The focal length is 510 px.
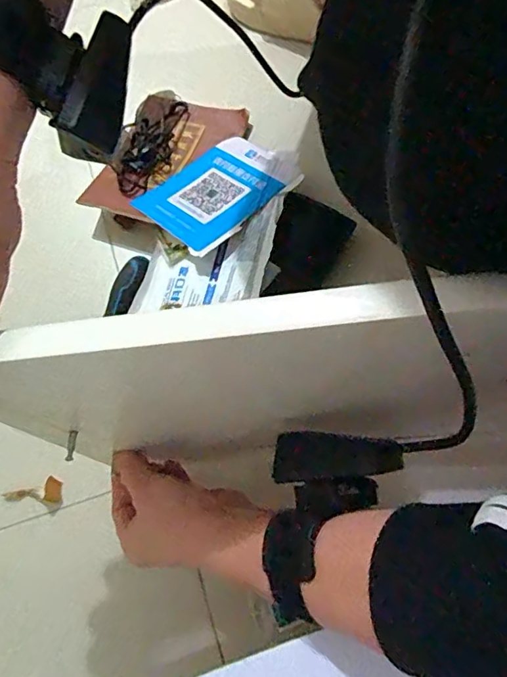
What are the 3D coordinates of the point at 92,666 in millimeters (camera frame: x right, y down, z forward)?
(-134, 273, 429)

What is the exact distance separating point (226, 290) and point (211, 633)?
29.9 centimetres

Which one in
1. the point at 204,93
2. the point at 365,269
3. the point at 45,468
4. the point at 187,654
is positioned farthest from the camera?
the point at 204,93

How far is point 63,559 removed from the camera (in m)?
0.46

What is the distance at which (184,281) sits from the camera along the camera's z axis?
49.9 cm

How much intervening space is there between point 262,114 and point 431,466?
0.50m

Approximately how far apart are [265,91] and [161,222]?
24.6 cm

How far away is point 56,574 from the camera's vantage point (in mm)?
457

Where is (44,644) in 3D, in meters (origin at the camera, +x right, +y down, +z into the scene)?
(-0.176, 0.257, 0.433)

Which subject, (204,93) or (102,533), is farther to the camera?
(204,93)

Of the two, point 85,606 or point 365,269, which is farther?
point 365,269

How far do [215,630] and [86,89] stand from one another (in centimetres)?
41.7

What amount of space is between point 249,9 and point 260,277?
0.40 metres

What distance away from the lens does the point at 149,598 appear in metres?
0.46

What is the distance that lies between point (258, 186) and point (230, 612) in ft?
1.32

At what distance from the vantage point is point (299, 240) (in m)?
0.55

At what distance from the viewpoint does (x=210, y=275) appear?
19.41 inches

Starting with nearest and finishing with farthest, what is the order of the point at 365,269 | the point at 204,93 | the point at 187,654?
the point at 187,654 < the point at 365,269 < the point at 204,93

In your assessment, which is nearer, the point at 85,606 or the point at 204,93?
the point at 85,606

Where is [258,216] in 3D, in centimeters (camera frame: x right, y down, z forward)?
(0.5, -12.1, 51.2)

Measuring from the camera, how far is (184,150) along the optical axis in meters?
0.58

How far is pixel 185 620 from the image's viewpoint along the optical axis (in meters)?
0.45

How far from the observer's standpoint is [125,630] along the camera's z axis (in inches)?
17.48
